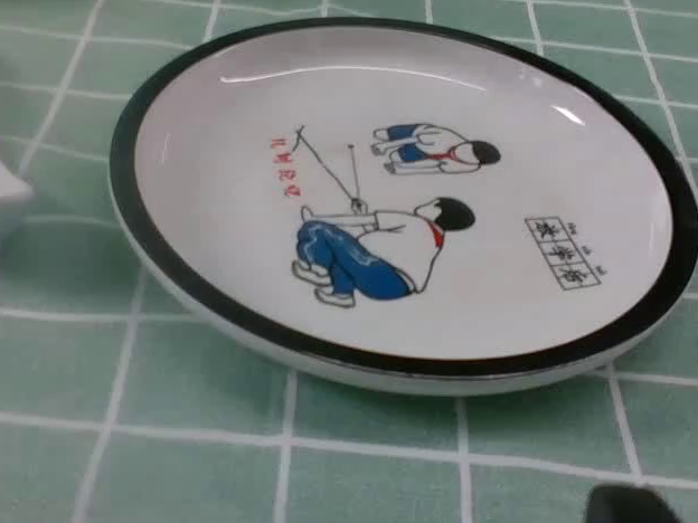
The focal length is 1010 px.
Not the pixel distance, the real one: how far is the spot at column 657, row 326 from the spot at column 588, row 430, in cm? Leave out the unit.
5.5
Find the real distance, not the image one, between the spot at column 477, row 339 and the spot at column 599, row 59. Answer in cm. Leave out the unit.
19.6
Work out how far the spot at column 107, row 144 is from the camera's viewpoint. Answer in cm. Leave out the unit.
36.7
